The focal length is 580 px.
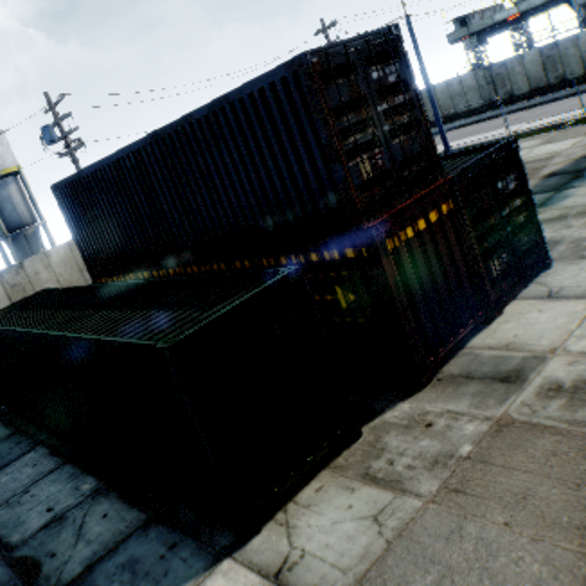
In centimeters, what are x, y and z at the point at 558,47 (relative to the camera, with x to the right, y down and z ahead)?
(1809, -1724, 4179)

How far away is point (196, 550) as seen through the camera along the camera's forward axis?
823cm

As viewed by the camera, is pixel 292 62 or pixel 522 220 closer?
pixel 292 62

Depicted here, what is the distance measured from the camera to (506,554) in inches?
262

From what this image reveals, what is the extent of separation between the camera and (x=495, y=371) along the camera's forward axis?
402 inches

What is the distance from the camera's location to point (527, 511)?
7130 millimetres

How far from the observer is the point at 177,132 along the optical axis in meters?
12.2

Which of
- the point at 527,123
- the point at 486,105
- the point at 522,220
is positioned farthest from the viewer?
the point at 486,105

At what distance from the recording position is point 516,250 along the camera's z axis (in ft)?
41.9

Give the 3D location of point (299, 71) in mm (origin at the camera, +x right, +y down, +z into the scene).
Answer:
(53, -3622, 9215)

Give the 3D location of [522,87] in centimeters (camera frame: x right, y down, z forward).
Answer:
(1668, -1549, 4451)

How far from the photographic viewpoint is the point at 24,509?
1096cm

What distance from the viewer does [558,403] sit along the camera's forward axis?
885cm

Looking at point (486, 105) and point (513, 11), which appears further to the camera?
point (513, 11)

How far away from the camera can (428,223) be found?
10.7m

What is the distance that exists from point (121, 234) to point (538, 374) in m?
11.3

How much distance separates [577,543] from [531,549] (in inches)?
17.7

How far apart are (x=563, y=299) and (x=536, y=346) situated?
6.15 ft

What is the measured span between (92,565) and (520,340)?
8.11 metres

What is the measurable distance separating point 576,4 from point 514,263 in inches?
1776

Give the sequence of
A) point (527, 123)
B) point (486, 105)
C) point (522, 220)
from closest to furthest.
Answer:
point (522, 220)
point (527, 123)
point (486, 105)

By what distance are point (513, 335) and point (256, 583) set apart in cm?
654

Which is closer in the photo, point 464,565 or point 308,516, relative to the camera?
point 464,565
